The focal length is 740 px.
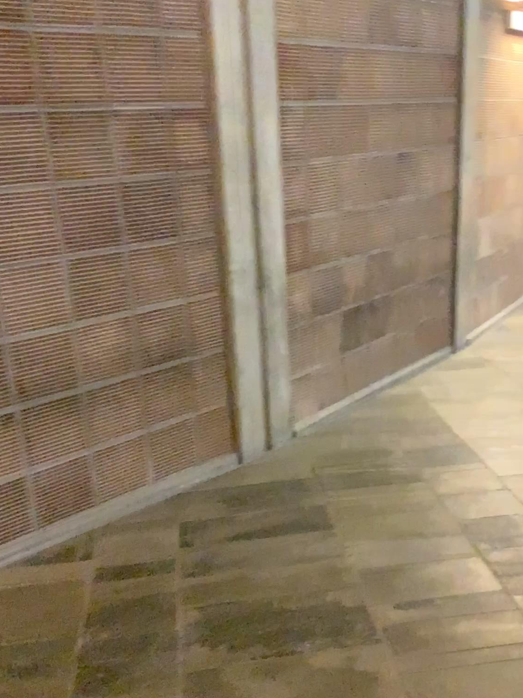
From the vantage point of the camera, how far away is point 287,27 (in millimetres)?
3174

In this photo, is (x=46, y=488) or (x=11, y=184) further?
(x=46, y=488)

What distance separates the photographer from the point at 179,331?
3.08 meters

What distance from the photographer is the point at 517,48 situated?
500 centimetres

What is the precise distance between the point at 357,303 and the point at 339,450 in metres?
0.83

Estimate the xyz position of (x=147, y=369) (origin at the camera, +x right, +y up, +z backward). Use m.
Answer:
(-0.46, -0.08, -3.01)

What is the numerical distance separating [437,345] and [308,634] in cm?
281

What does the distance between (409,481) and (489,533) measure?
51 cm

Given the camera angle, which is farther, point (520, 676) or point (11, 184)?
point (11, 184)

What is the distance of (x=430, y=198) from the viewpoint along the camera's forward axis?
432 cm

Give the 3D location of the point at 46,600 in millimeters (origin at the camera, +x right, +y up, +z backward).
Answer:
(-717, -837, -2470)

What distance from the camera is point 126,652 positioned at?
7.23ft

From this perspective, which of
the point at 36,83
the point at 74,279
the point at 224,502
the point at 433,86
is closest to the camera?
the point at 36,83

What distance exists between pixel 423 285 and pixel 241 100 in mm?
1844

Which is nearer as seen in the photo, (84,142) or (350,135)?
(84,142)

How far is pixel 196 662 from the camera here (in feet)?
7.03

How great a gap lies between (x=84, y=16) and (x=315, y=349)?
5.95 ft

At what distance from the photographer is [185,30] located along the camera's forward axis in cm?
284

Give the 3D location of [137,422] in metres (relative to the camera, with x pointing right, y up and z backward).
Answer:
(-0.51, -0.30, -3.03)

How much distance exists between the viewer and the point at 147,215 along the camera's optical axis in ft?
9.42

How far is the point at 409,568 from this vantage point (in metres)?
2.54

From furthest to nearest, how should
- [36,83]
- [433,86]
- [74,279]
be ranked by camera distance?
[433,86] > [74,279] > [36,83]

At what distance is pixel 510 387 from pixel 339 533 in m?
1.83
